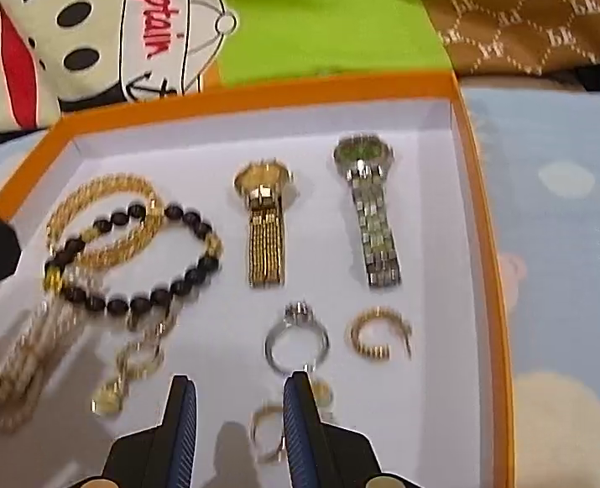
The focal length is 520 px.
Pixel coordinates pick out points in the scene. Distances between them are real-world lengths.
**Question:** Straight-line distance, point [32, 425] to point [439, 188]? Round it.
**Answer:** 18 centimeters

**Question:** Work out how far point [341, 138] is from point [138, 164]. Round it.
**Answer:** 11 centimeters

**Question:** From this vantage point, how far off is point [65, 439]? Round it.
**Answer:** 15 centimeters

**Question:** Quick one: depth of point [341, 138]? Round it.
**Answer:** 24 centimeters

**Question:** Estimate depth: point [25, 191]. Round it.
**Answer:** 23 centimeters

